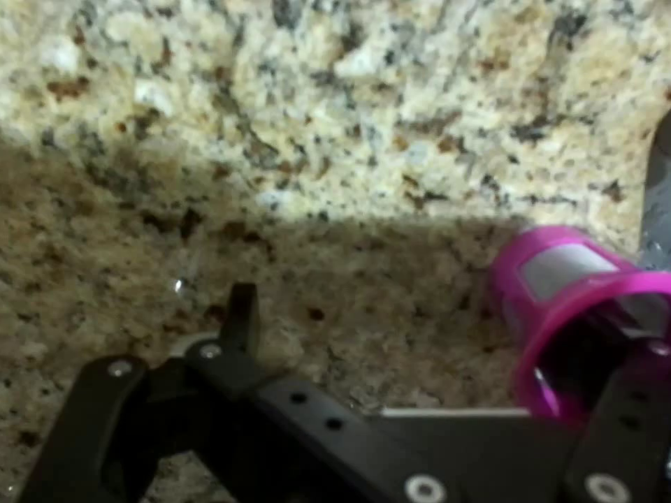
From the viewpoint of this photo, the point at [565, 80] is 0.143 m away.
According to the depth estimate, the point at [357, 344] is 0.181 m from the camera.
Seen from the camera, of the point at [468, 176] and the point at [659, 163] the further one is the point at [659, 163].
